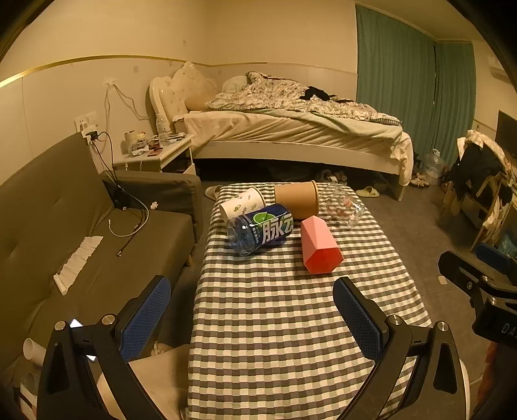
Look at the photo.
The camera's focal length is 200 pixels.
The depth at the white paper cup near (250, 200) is 38.9cm.
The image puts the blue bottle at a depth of 32.3cm.
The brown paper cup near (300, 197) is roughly 8.0cm across.
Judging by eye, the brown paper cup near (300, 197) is 38.6cm from the camera.
